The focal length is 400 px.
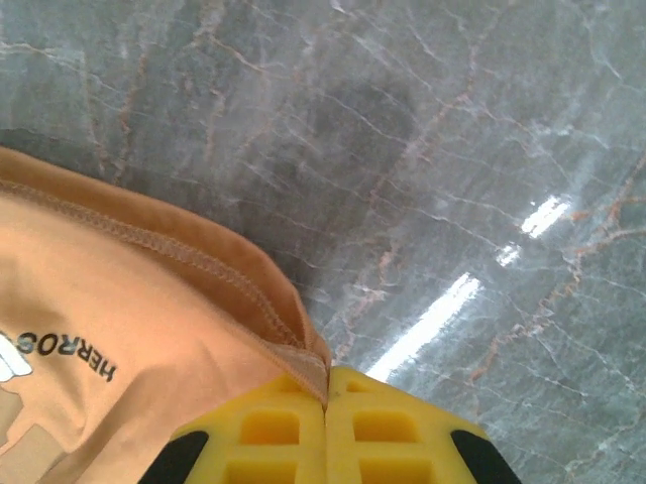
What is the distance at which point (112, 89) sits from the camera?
117 millimetres

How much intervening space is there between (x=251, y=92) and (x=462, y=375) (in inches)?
4.51

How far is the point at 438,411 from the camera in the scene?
0.228 ft

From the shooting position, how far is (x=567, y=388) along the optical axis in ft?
0.438

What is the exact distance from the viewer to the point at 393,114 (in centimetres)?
11.3

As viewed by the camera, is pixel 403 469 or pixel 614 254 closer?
pixel 403 469

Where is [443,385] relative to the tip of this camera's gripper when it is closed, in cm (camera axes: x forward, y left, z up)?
(4.3, -4.0, -1.6)

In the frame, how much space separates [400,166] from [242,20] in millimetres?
60

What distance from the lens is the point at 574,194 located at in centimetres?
11.5

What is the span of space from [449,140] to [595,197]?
0.047m

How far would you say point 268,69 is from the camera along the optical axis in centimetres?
11.2

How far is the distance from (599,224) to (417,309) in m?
0.060

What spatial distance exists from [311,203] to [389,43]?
0.050 metres

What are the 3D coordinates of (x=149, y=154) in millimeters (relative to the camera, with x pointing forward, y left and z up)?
(121, 55, 26)

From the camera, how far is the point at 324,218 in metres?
0.123

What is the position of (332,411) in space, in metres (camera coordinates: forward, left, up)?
(0.070, -0.001, -0.031)

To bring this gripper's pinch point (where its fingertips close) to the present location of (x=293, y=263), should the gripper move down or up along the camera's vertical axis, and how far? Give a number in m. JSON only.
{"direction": "up", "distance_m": 0.027}

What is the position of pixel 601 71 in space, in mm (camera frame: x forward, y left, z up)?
(106, -74, 46)

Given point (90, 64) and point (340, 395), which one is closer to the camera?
point (340, 395)

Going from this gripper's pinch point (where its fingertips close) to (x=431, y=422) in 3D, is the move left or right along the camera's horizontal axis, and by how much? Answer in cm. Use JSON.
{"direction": "right", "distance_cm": 1.7}

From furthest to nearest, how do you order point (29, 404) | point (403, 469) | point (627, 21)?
1. point (29, 404)
2. point (627, 21)
3. point (403, 469)

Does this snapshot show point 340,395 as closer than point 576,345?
Yes

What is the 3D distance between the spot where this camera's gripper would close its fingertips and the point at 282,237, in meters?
0.050

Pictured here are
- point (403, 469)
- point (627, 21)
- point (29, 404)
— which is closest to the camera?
point (403, 469)

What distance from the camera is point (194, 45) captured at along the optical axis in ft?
0.366

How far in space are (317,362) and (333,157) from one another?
0.059 metres

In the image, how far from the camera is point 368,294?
0.129m
